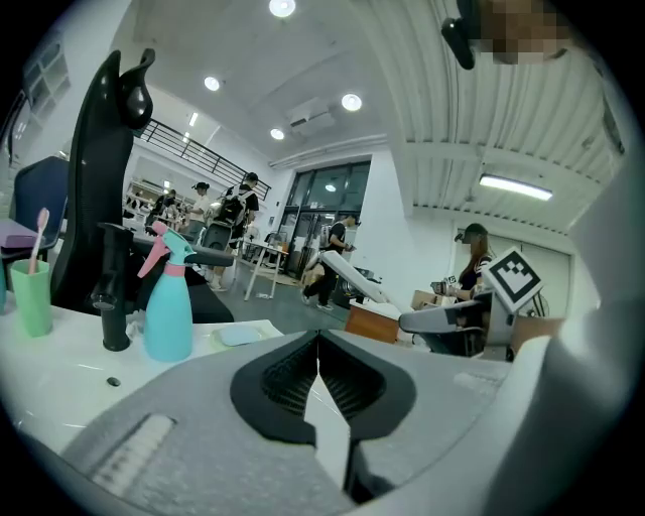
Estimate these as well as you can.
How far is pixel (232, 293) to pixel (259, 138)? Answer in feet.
20.3 feet
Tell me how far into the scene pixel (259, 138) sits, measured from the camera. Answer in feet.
16.3 feet
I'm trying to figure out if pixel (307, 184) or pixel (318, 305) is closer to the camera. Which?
pixel (318, 305)
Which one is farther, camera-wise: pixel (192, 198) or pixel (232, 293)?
pixel (192, 198)
